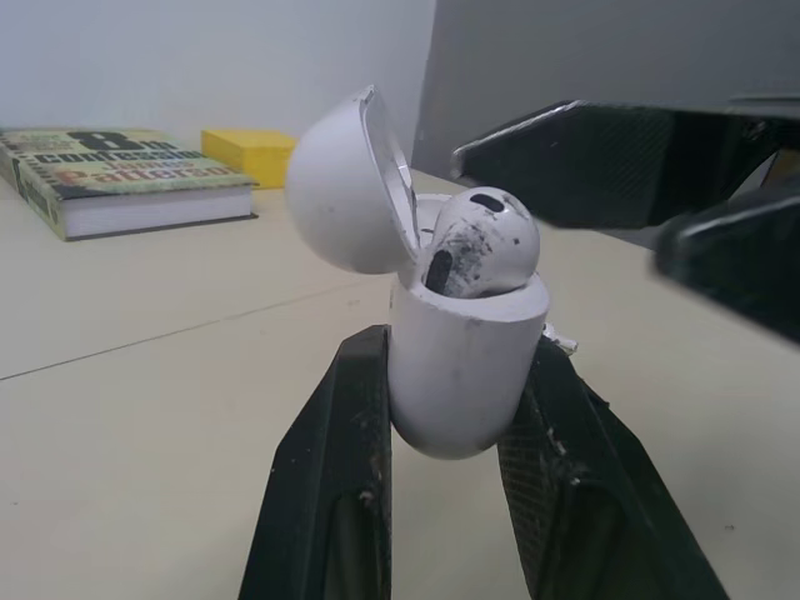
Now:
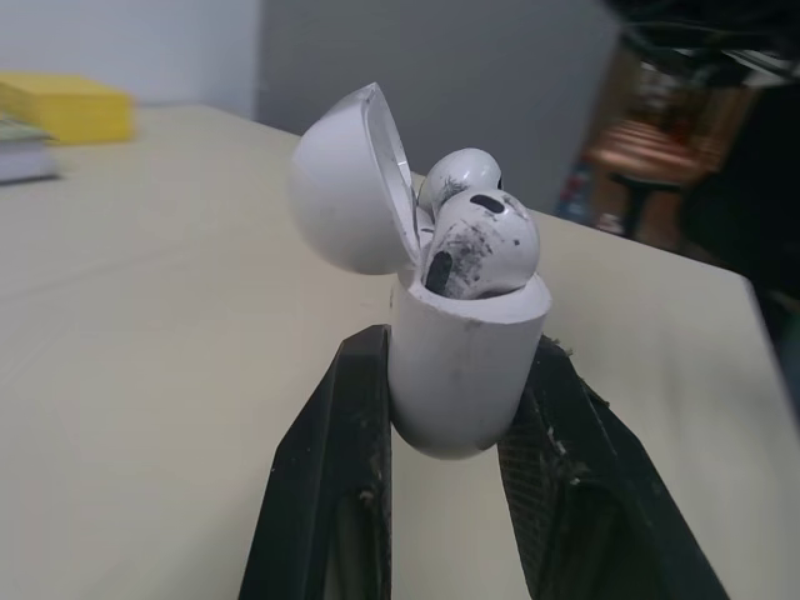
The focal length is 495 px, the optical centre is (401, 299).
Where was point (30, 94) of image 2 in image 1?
[240, 147]
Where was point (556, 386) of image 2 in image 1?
on the gripper
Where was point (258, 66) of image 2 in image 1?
[417, 118]
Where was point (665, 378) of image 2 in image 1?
out of view
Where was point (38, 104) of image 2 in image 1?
[245, 155]
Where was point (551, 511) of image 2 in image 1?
on the gripper
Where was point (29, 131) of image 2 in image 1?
[239, 178]
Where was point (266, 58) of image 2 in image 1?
[426, 110]
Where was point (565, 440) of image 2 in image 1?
on the gripper
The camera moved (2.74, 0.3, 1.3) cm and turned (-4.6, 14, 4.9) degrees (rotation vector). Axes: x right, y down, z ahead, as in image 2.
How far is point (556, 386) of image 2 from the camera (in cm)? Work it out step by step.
In image 1: it moves with the camera, so can't triangulate
Depth by eye ~ 6.8 cm
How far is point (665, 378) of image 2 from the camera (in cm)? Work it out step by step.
In image 1: out of view, so can't triangulate
Depth by eye ~ 29.7 cm
